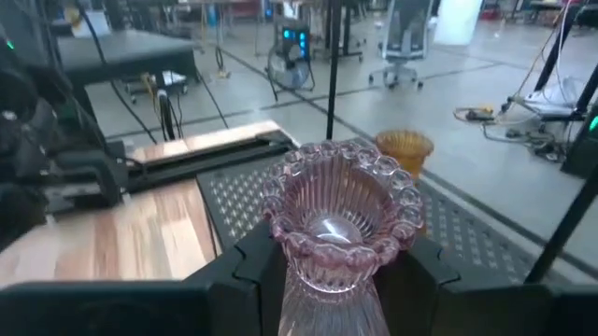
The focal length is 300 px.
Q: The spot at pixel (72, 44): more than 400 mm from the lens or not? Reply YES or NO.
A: YES
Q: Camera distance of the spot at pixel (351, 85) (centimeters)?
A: approximately 349 cm
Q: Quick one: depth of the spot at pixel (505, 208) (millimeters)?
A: approximately 1740 mm
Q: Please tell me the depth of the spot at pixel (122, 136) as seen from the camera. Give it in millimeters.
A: approximately 2535 mm
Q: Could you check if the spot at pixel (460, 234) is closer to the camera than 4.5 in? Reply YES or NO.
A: NO
